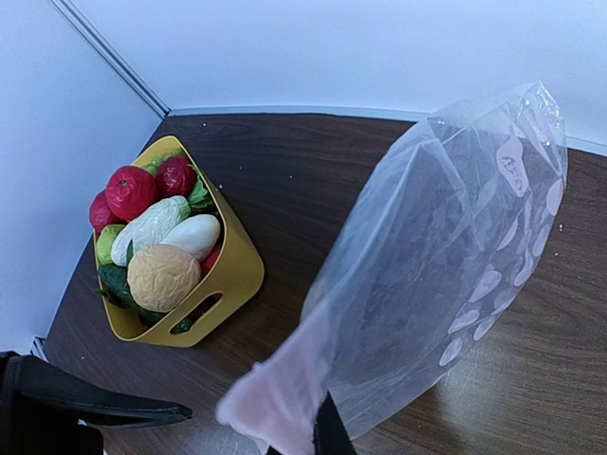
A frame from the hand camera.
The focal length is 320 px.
how much further back is point (198, 210) compared to point (163, 262)
Give it in centimetres.
10.0
I need to know which of point (210, 141) and point (309, 227) is farther from the camera.
point (210, 141)
Between point (521, 41) and point (228, 17), which is at greater depth?
point (228, 17)
Let me know the depth of point (270, 283). Give it in centimetres.
42.0
What is the Euclidean distance between point (228, 17) and point (521, 41) (centimetres)?
43.8
What's the length of the vector from point (270, 283) to point (163, 262) (centimetres)?
16.0
